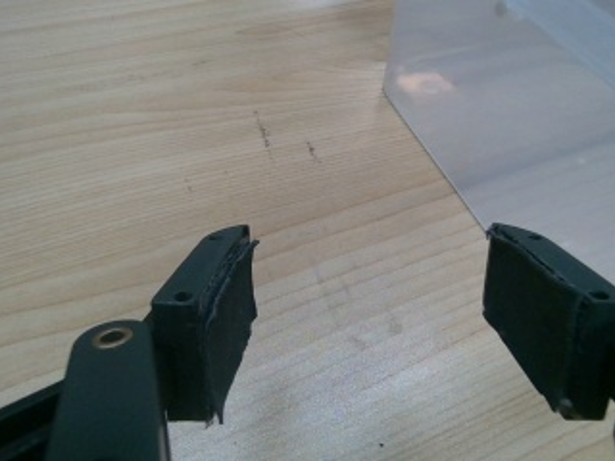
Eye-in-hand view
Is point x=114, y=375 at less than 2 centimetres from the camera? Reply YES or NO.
NO

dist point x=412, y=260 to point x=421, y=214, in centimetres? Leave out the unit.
2.6

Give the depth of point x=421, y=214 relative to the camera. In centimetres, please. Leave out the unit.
19.3

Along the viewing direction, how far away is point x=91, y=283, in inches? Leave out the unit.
6.9

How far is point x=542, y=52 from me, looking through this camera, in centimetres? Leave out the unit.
13.1

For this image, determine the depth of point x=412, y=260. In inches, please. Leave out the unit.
7.0

